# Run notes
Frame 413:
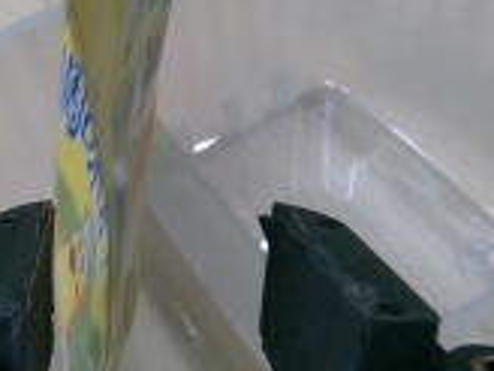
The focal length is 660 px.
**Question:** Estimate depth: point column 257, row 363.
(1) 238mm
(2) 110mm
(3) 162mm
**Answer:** (1) 238mm

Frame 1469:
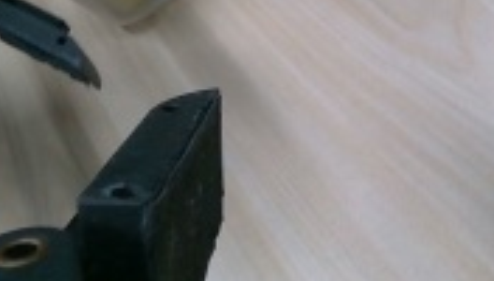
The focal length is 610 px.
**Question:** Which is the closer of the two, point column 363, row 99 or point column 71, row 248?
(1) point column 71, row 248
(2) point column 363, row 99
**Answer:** (1) point column 71, row 248

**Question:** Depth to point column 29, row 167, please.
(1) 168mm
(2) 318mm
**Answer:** (2) 318mm

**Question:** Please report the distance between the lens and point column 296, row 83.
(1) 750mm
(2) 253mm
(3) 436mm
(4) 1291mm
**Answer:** (2) 253mm

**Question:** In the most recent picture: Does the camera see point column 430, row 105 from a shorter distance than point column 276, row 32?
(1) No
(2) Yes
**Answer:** (2) Yes

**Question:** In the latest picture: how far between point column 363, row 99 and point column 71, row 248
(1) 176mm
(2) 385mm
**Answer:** (1) 176mm

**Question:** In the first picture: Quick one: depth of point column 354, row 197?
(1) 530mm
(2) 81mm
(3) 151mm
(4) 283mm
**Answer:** (4) 283mm

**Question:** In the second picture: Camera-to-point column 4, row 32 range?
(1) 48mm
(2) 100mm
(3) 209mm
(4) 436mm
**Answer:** (3) 209mm

